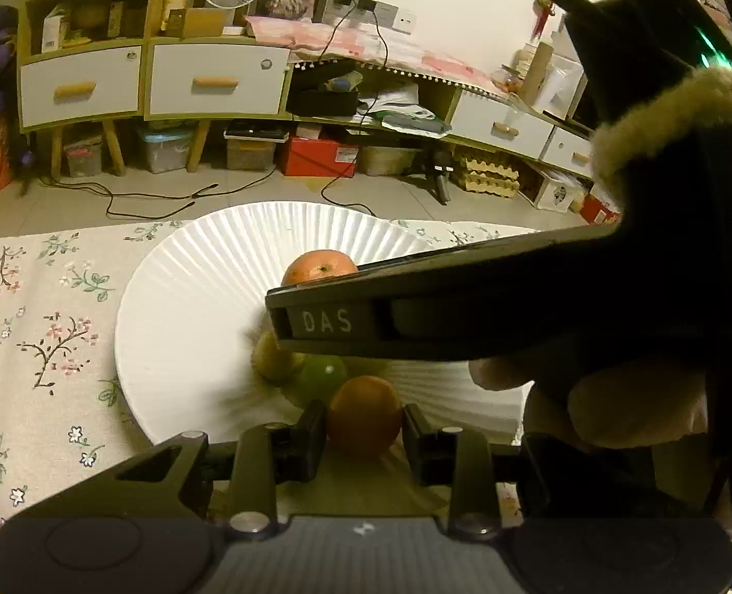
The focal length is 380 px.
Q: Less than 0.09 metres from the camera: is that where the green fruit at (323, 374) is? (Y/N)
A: N.
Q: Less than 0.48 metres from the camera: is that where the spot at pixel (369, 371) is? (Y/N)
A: Y.
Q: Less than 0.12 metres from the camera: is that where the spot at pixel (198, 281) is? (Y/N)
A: N.
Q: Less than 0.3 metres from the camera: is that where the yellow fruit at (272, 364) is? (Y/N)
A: Y.
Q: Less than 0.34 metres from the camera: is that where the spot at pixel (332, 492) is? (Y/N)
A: Y.
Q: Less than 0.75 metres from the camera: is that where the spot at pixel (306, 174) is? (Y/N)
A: N.
